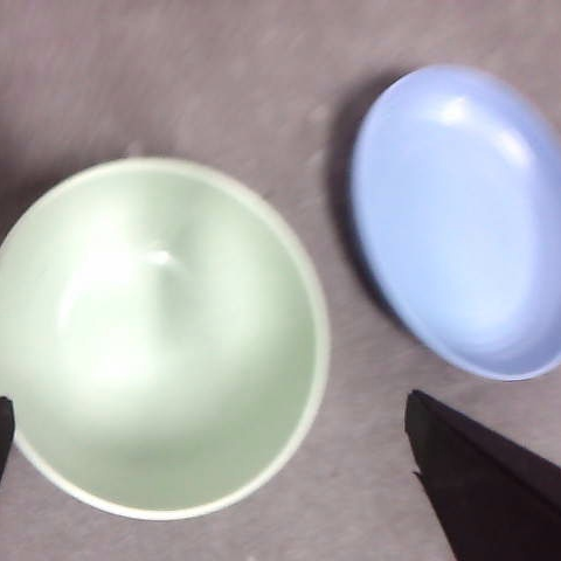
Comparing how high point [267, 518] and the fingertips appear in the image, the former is lower.
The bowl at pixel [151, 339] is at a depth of 25.3 centimetres.
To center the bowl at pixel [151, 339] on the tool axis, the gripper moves 3.0 centimetres to the left and 4.4 centimetres down.
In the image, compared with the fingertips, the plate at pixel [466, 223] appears higher.
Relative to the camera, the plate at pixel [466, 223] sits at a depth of 34.5 centimetres.
